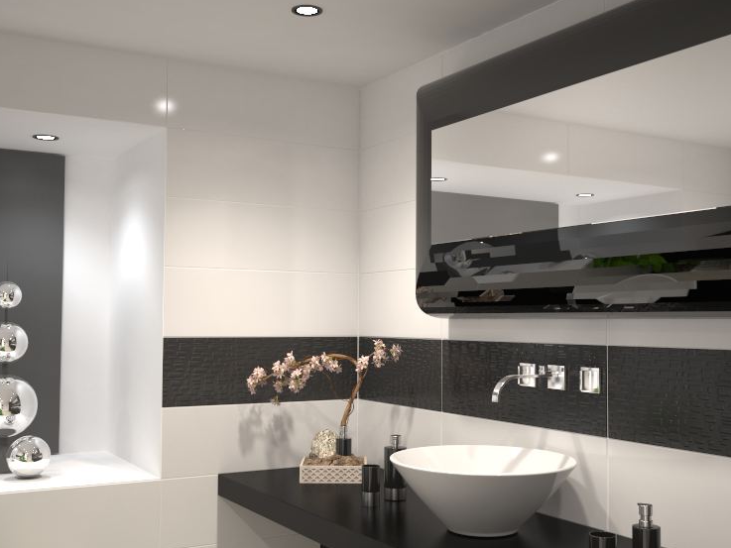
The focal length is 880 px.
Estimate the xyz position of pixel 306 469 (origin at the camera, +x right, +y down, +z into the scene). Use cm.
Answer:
(-23, 76, 340)

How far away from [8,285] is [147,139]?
0.84m

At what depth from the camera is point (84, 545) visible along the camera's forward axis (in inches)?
130

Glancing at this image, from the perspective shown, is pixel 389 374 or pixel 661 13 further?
pixel 389 374

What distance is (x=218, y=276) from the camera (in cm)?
362

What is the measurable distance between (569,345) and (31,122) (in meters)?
2.23

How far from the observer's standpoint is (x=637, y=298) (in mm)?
2321

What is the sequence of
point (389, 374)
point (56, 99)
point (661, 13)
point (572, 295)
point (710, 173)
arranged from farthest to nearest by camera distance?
point (389, 374) → point (56, 99) → point (572, 295) → point (661, 13) → point (710, 173)

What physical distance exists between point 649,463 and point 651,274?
23.8 inches

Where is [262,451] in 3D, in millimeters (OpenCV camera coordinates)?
(-432, 745, 3680)

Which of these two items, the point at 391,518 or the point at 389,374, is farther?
the point at 389,374

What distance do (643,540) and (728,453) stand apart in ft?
1.46

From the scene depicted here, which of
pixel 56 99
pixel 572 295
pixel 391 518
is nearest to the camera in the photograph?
pixel 572 295

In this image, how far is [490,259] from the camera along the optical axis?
2747 mm

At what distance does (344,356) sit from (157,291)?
2.64 ft

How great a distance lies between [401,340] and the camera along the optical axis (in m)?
3.64

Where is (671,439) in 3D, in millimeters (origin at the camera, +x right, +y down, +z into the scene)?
(849, 459, 2428)

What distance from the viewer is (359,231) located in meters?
3.97

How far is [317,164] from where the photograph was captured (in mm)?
3872

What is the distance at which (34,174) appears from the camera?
13.3ft

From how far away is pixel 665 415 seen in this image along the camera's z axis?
2452 millimetres

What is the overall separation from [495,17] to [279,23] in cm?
76

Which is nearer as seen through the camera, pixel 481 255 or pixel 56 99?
pixel 481 255
